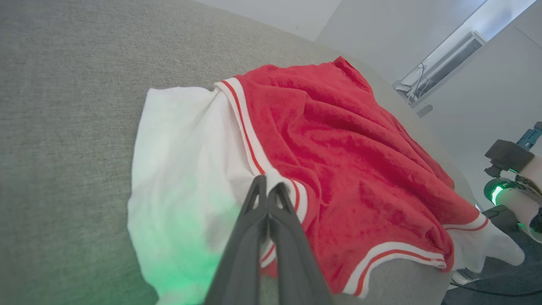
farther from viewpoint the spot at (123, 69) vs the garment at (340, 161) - the garment at (340, 161)
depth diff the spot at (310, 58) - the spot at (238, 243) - 24.3 centimetres
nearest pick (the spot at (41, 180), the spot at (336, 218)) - the spot at (41, 180)
